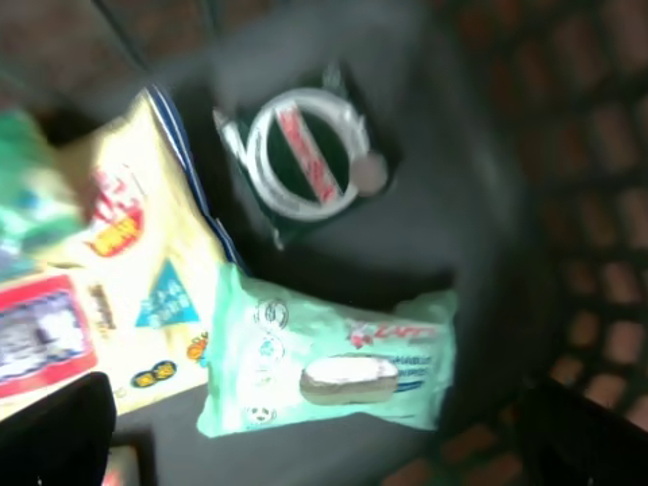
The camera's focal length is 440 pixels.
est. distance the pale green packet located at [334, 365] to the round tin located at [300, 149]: 3.8 inches
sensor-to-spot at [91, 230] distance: 6.9 inches
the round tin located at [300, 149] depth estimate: 7.7 inches
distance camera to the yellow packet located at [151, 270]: 7.2 inches
